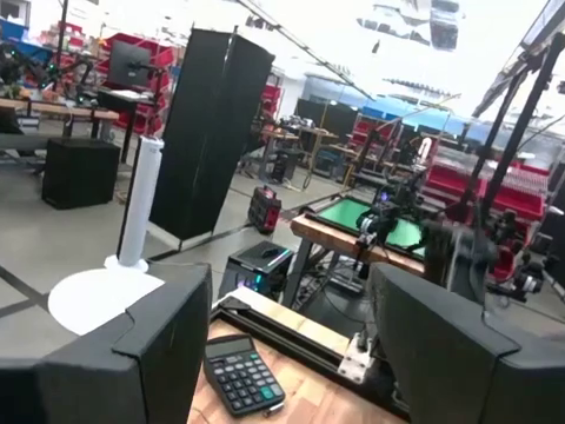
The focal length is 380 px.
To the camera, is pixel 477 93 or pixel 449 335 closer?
pixel 449 335

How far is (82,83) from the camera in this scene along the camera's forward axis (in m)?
4.308

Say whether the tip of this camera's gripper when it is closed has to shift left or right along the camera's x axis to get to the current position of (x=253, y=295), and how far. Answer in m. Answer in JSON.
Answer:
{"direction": "left", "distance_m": 0.082}

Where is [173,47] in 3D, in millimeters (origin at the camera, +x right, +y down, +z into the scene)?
(-1464, -2198, 5024)

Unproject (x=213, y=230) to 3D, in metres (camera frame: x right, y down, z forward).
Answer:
(-0.701, 0.185, 3.822)

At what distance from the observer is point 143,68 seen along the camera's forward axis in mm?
4902

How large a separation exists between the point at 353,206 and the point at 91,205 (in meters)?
2.580

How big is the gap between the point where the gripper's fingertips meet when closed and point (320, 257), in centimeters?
233.2

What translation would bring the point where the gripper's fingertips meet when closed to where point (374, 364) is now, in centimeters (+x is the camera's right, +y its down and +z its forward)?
(19.4, 30.9, 72.0)

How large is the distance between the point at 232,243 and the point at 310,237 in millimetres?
1928

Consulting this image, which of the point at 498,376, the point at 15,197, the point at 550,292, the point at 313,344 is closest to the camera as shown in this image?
the point at 498,376

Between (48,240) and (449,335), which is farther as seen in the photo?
(48,240)

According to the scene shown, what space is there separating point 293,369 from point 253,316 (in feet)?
0.542

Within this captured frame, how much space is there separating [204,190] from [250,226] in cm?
117.4

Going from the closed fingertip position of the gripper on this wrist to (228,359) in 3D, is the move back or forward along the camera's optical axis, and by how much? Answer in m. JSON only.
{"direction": "forward", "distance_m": 0.589}

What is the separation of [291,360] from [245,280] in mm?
1179

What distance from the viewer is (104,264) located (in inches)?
107.19

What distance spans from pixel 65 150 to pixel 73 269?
1267 millimetres

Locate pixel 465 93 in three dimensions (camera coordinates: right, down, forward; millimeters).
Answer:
(2449, -1589, 5246)

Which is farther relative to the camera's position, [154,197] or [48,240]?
[154,197]

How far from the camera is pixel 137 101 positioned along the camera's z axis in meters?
4.530

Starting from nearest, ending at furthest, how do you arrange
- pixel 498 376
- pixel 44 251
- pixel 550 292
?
pixel 498 376, pixel 44 251, pixel 550 292

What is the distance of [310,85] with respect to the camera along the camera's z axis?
19.210ft

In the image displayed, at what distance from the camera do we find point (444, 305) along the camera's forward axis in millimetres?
79

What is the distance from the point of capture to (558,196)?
5.196m

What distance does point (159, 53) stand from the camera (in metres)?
5.070

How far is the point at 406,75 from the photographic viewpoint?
17.798 feet
